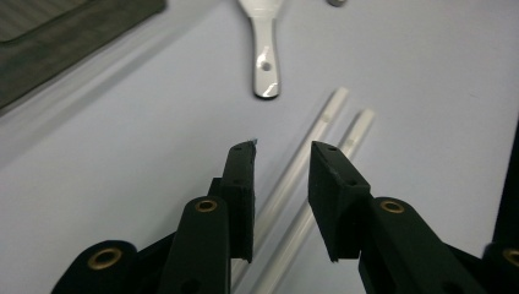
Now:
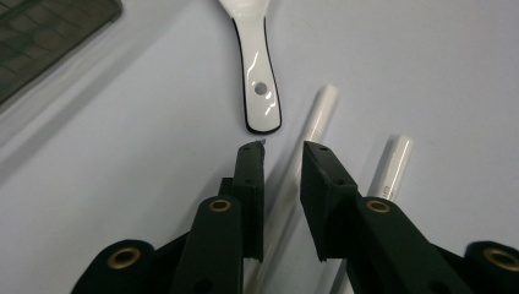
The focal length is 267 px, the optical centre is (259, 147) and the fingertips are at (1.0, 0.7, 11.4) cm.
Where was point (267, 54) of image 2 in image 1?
[274, 45]
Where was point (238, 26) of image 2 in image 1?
[253, 23]
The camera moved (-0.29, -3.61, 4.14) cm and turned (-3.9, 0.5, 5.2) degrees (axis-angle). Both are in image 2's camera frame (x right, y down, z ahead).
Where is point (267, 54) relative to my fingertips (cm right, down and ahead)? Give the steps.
In image 1: (274, 45)
Lens distortion: small
Corrected for the turn = (274, 45) rotated by (3.9, -0.5, -5.2) degrees = (262, 23)
Parallax in y = 23 − 54 = -31 px
Pixels from centre = 23 − 147 = -124 px
Depth = (focal length × move down − pixels from centre × move ahead) ÷ parallax = (267 × (-3.61) − (-124) × 4.14) ÷ (-31) = (-963.87 − (-513.36)) ÷ (-31) = -450.51 ÷ (-31) = 14.5 cm
Right of the camera = (x − centre x) × depth ÷ focal length = (267 − 259) × 14.5 ÷ 267 = 0.4 cm
Down from the camera = (y − centre y) × depth ÷ focal length = (54 − 147) × 14.5 ÷ 267 = -5.1 cm
From the fingertips = (right, down, depth) − fingertips = (0.4, -5.1, 14.5) − (1.0, 0.7, 11.4) = (-0.6, -5.8, 3.1) cm
Between the fingers? no
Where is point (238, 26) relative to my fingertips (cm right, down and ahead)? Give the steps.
In image 1: (253, 23)
Lens distortion: small
Corrected for the turn = (253, 23) rotated by (3.9, -0.5, -5.2) degrees = (238, 1)
Parallax in y = 1 − 26 = -25 px
Pixels from centre = 1 − 147 = -146 px
Depth = (focal length × move down − pixels from centre × move ahead) ÷ parallax = (267 × (-3.61) − (-146) × 4.14) ÷ (-25) = (-963.87 − (-604.44)) ÷ (-25) = -359.43 ÷ (-25) = 14.4 cm
Right of the camera = (x − centre x) × depth ÷ focal length = (238 − 259) × 14.4 ÷ 267 = -1.1 cm
Down from the camera = (y − centre y) × depth ÷ focal length = (26 − 147) × 14.4 ÷ 267 = -6.5 cm
From the fingertips = (right, down, depth) − fingertips = (-1.1, -6.5, 14.4) − (1.0, 0.7, 11.4) = (-2.1, -7.2, 3.0) cm
Between the fingers? no
